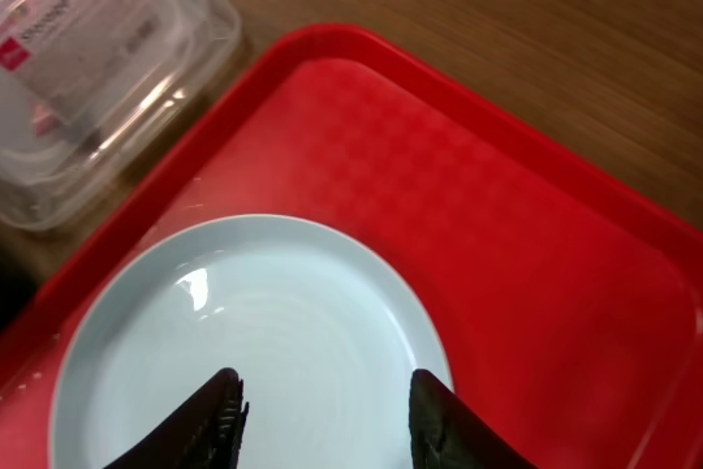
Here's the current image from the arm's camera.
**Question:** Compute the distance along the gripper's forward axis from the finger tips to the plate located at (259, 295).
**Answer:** approximately 119 mm

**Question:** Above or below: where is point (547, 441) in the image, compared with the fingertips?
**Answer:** below

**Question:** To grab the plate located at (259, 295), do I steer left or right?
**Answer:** left

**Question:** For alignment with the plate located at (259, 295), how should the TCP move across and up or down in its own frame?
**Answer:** 35 mm left; 52 mm down

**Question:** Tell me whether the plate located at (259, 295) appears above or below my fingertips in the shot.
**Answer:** above

